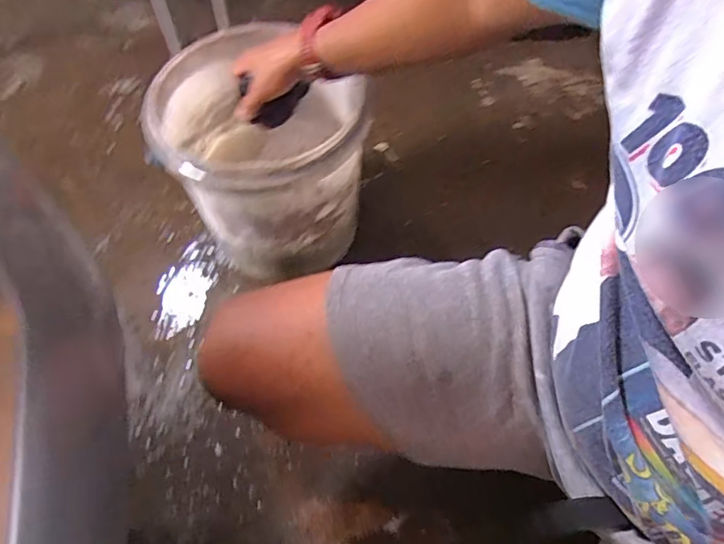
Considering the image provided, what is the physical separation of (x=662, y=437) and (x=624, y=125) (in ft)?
0.679

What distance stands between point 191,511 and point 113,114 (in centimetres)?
80.2

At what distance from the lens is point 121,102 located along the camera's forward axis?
1.108 metres

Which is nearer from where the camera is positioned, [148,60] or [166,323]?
[166,323]

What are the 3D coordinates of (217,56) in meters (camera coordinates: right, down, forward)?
(-0.209, -0.311, 0.756)

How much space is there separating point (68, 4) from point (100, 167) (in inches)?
18.51

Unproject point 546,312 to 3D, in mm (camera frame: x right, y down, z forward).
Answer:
(171, 38, 481)

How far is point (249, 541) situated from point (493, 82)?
971 millimetres

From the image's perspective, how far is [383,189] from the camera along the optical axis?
1036mm

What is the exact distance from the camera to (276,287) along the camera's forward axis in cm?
54.6

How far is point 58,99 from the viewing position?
1.145 metres

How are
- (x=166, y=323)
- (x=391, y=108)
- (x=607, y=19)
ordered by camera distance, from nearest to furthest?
(x=607, y=19)
(x=166, y=323)
(x=391, y=108)

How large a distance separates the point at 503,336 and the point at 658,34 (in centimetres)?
28.6

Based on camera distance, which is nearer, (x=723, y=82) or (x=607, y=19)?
(x=723, y=82)

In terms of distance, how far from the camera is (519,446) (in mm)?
501

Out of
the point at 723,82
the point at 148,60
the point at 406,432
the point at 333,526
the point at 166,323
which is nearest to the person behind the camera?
the point at 723,82

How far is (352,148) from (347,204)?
0.139m

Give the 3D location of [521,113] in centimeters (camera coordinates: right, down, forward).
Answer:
(32.8, -32.7, 107.1)

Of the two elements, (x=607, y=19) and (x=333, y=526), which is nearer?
(x=607, y=19)

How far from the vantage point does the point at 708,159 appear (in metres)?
0.240

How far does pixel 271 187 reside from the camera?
64.4 cm

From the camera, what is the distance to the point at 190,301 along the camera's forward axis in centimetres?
91.8

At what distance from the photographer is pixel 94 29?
130.4cm
